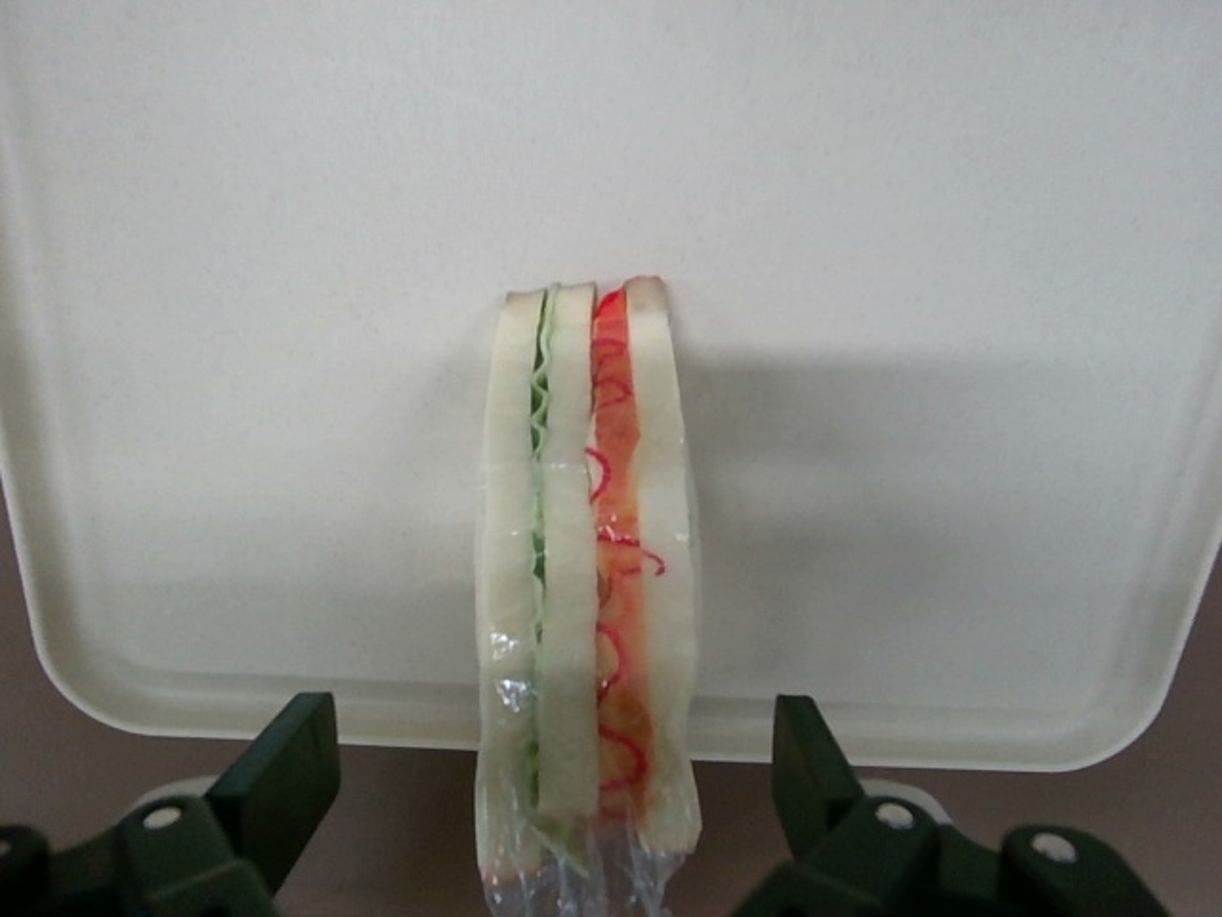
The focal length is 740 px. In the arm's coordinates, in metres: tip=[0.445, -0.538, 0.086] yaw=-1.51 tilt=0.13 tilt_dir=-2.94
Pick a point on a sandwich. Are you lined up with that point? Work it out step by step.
Sandwich: at (583, 572)
Where the gripper would land: (561, 705)
Error right in the picture ≈ 0.005 m
Error up in the picture ≈ 0.032 m
Picture right, in the arm's axes = (cos(yaw), sin(yaw)) = (cos(-1.51), sin(-1.51)) = (0.061, -0.998)
Picture up, in the arm's axes = (-sin(yaw), cos(yaw)) = (0.998, 0.061)
Move = error right × picture right + error up × picture up = 0.005 × (0.061, -0.998) + 0.032 × (0.998, 0.061) = (0.032, -0.003) m
Target = tip + move = (0.445, -0.538) + (0.032, -0.003) = (0.477, -0.541) m
Length of the move = √(0.032² + (-0.003)²) = 0.032 m
Lined up (within 0.02 m)? 0.032 ≥ 0.02, so no
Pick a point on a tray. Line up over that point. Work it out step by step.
Tray: at (915, 287)
Where the gripper would land: (561, 705)
Error right in the picture ≈ 0.101 m
Error up in the picture ≈ 0.085 m
Picture right, in the arm's axes = (cos(yaw), sin(yaw)) = (cos(-1.51), sin(-1.51)) = (0.061, -0.998)
Picture up, in the arm's axes = (-sin(yaw), cos(yaw)) = (0.998, 0.061)
Move = error right × picture right + error up × picture up = 0.101 × (0.061, -0.998) + 0.085 × (0.998, 0.061) = (0.091, -0.096) m
Target = tip + move = (0.445, -0.538) + (0.091, -0.096) = (0.536, -0.634) m
Length of the move = √(0.091² + (-0.096)²) = 0.132 m
Lined up to begin with (within 0.02 m)? 0.132 ≥ 0.02, so no
